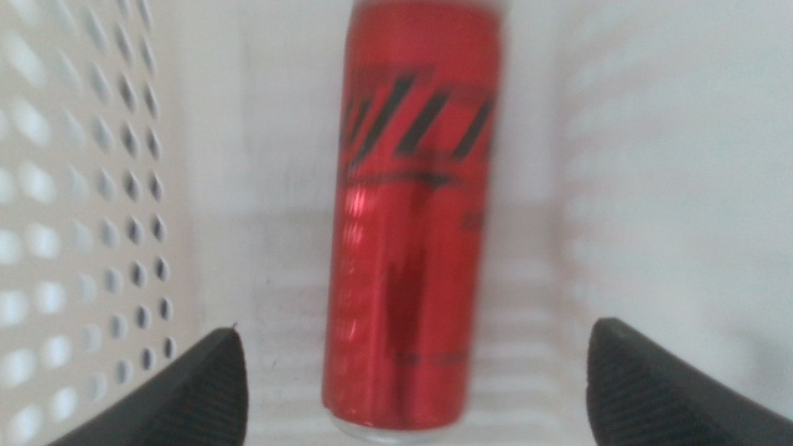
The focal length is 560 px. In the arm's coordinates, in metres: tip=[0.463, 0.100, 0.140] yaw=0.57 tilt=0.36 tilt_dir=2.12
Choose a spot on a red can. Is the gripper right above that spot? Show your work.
Red can: pixel (409, 236)
Going straight down, the gripper lands at: (412, 309)
Error right in the picture ≈ 0.000 m
Error up in the picture ≈ 0.024 m
Picture right, in the arm's axes = (cos(yaw), sin(yaw)) = (cos(0.57), sin(0.57)) = (0.842, 0.540)
Picture up, in the arm's axes = (-sin(yaw), cos(yaw)) = (-0.540, 0.842)
Move = error right × picture right + error up × picture up = 0.000 × (0.842, 0.540) + 0.024 × (-0.540, 0.842) = (-0.013, 0.020) m
Goal = tip + move = (0.463, 0.100) + (-0.013, 0.020) = (0.450, 0.120) m
Distance to move = √((-0.013)² + 0.020²) = 0.024 m
Lined up (within 0.02 m)? 0.024 ≥ 0.02, so no
